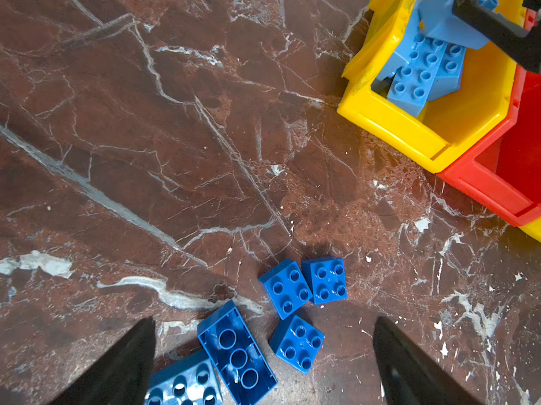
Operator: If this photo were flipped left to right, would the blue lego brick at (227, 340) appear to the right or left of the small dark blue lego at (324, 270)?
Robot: Right
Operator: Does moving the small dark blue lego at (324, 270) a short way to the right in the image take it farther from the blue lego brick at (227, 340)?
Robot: Yes
